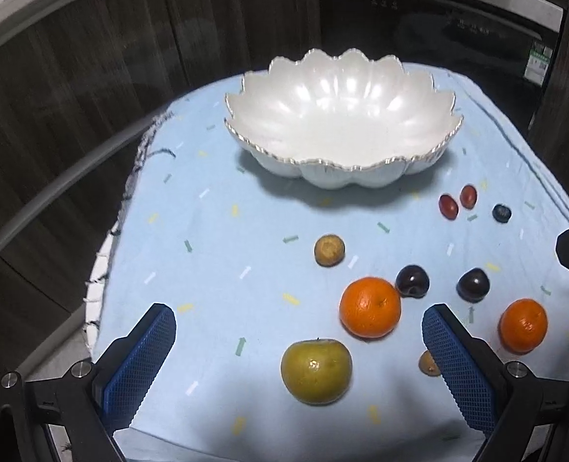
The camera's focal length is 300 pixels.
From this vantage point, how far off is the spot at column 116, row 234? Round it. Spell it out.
Twelve inches.

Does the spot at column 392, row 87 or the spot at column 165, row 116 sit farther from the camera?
The spot at column 165, row 116.

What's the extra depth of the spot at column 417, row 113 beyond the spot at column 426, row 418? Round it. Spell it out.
Seven inches.

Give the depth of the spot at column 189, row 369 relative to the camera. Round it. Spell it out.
Nine inches.

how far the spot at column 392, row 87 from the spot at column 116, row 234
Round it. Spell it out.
Sixteen inches.

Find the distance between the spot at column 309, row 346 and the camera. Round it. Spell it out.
Seven inches.

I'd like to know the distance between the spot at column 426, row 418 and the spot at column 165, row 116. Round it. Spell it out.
Twenty inches.

